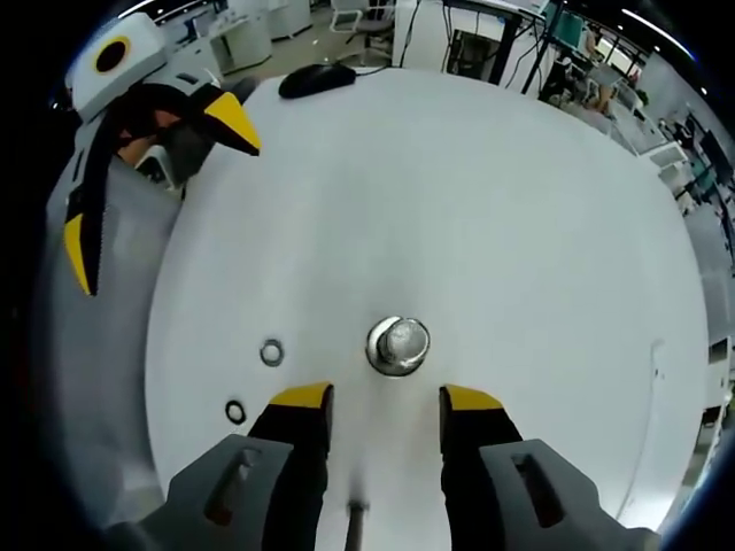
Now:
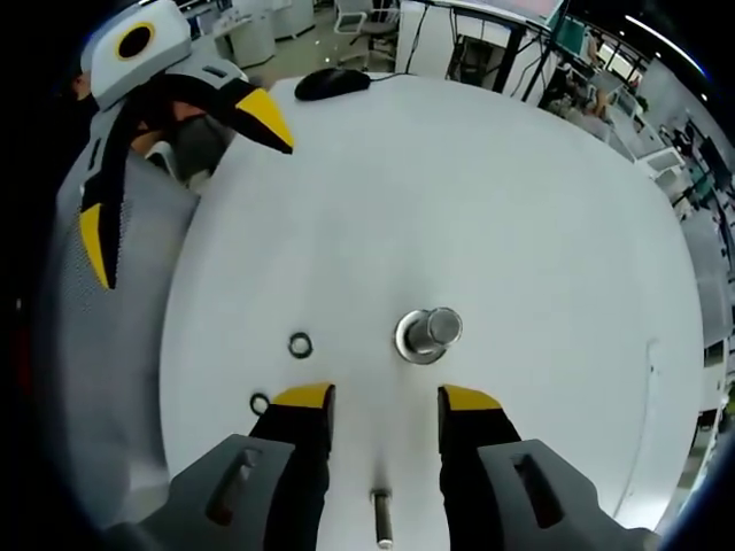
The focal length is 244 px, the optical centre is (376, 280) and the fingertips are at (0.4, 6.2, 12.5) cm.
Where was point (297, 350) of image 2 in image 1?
[268, 358]
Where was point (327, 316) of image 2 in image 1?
[304, 322]
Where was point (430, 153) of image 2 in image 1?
[416, 147]
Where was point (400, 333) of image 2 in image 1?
[373, 342]
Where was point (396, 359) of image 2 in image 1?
[370, 369]
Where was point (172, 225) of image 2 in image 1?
[156, 230]
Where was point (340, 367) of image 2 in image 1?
[314, 376]
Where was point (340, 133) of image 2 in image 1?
[322, 130]
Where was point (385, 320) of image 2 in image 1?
[360, 327]
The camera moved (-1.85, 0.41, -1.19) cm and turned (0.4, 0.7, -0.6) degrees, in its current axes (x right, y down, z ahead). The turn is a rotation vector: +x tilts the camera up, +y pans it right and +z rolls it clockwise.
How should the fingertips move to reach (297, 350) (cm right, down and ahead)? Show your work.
Match in image 1: (268, 358)
Lens distortion: too large to triangulate
Depth ≈ 16.0 cm
Right of the camera ≈ -5.5 cm
Down from the camera ≈ 4.9 cm
Offset = (right, down, depth) − fingertips = (-5.5, 4.9, 16.0) − (0.4, 6.2, 12.5) = (-5.9, -1.3, 3.5) cm
Between the fingers? no
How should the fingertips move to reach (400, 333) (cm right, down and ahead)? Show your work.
Match in image 1: (373, 342)
Lens distortion: small
Without the rotation = (373, 342) rotated by (-0.4, -0.7, 0.6) degrees = (369, 344)
Shift in x = 369 − 400 = -31 px
Pixels from centre = 369 − 376 = -7 px
Depth = (focal length × move right − pixels from centre × move ahead) ÷ shift = (244 × (-1.85) − (-7) × (-1.19)) ÷ (-31) = (-451.4 − 8.33) ÷ (-31) = -459.73 ÷ (-31) = 14.8 cm
Right of the camera = (x − centre x) × depth ÷ focal length = (400 − 376) × 14.8 ÷ 244 = 1.5 cm
Down from the camera = (y − centre y) × depth ÷ focal length = (333 − 280) × 14.8 ÷ 244 = 3.2 cm
Offset = (right, down, depth) − fingertips = (1.5, 3.2, 14.8) − (0.4, 6.2, 12.5) = (1.1, -3.0, 2.3) cm
Between the fingers? no
